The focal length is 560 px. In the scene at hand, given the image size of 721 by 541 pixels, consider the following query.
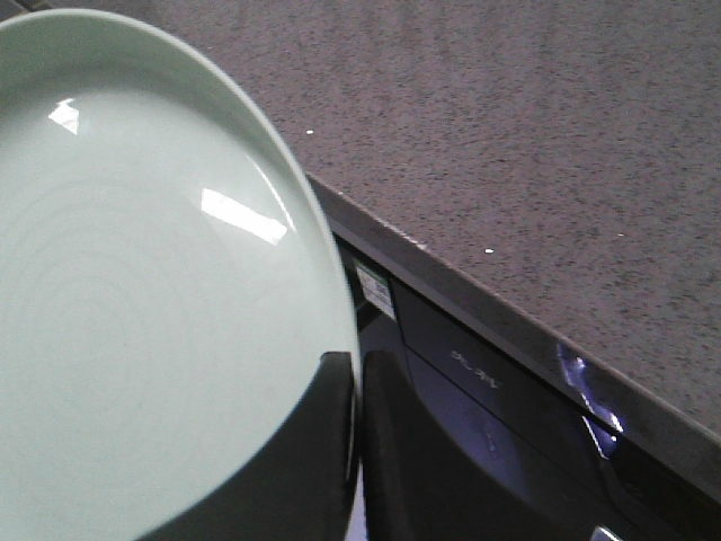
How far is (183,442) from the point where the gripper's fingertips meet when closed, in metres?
0.063

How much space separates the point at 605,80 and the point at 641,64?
33 mm

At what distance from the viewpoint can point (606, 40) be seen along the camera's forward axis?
17.91 inches

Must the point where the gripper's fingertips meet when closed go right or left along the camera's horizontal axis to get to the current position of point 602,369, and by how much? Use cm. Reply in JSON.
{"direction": "right", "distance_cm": 12.2}

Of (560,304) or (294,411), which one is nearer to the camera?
(294,411)

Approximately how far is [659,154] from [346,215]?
0.696 ft

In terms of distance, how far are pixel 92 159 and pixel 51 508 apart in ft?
0.333

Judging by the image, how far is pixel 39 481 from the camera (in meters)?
0.160

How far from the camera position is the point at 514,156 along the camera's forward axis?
0.388 metres

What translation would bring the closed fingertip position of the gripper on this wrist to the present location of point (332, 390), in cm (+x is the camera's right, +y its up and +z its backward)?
(-0.5, 0.6, 2.4)

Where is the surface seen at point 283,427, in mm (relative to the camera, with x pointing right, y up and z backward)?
(-12, -27, -85)

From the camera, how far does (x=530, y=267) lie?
0.325 metres

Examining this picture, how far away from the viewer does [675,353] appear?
0.919ft

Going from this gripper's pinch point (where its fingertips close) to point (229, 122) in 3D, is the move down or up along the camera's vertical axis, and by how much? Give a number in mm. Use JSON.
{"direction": "up", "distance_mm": 67}

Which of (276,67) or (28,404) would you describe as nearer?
(28,404)

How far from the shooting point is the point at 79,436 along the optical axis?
0.160 metres

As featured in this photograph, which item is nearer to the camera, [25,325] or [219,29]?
[25,325]

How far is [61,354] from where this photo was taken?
16.6 centimetres

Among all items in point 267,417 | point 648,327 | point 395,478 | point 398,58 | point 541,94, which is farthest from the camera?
point 398,58

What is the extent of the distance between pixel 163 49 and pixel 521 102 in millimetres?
330

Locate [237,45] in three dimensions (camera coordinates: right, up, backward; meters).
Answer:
(-0.120, 0.202, -0.551)

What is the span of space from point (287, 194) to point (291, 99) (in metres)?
0.339

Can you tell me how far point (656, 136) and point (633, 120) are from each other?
0.071 feet

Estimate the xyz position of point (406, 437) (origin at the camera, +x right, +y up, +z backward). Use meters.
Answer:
(0.007, -0.028, -0.082)

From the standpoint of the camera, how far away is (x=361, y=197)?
0.385 meters

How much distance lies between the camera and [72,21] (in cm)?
15.3

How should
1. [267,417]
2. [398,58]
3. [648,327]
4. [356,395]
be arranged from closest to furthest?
[356,395] → [267,417] → [648,327] → [398,58]
